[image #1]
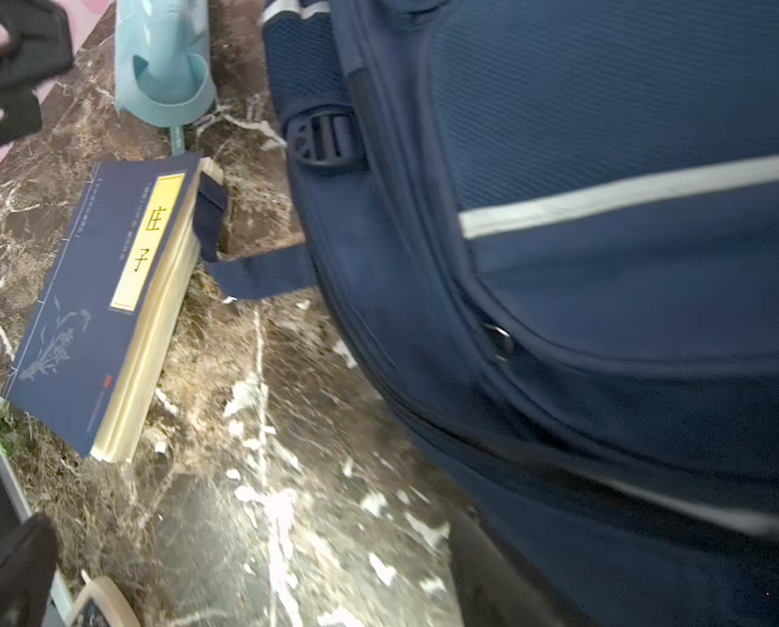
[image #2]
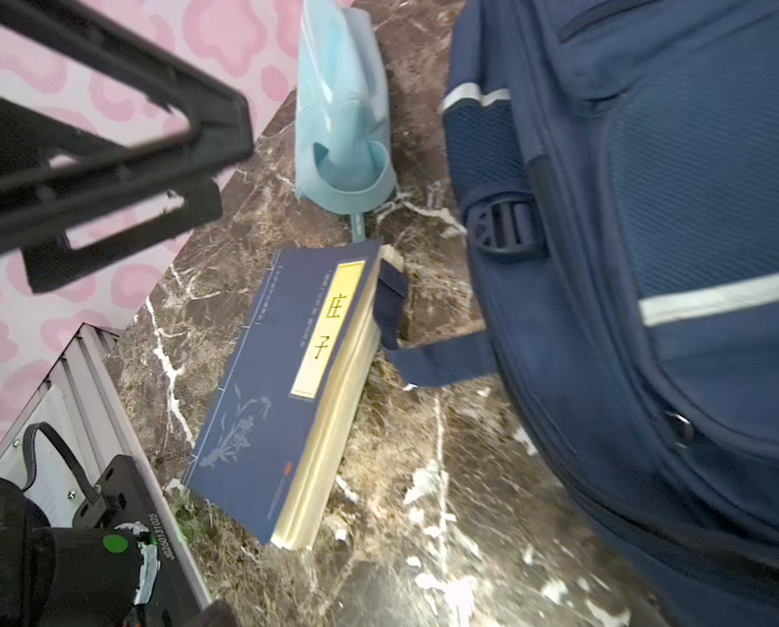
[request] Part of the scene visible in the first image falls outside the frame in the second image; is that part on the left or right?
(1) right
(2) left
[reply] 1
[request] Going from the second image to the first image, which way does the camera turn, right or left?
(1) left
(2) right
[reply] 2
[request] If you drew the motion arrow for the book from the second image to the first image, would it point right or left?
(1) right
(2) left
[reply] 2
